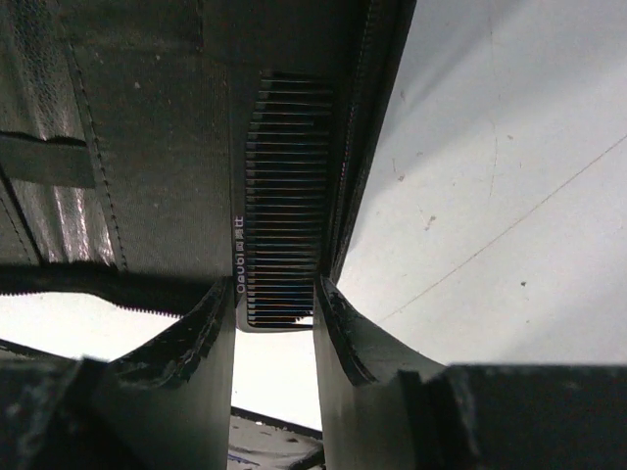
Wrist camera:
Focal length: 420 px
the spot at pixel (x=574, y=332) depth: 231 mm.
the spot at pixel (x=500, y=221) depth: 172 mm.
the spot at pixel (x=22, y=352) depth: 220 mm.
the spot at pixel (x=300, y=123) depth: 120 mm.
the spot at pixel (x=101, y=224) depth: 150 mm.
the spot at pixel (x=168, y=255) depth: 158 mm.
